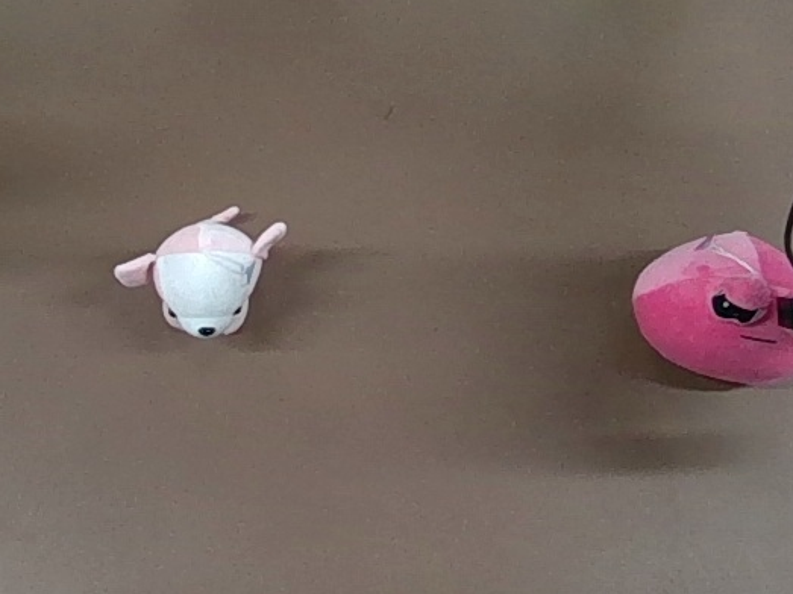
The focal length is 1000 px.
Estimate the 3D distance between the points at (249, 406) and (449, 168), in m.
0.363
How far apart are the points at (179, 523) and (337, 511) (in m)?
0.163
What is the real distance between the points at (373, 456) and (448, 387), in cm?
11.0
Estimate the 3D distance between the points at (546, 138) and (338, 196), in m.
0.256
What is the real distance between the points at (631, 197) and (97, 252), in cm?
61.5
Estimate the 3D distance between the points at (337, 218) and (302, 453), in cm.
27.0
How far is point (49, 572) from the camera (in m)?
1.017
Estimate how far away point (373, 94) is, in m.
1.205
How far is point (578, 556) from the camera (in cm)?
101.3
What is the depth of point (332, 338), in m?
1.098
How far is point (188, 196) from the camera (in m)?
1.163
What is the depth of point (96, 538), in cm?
103.2
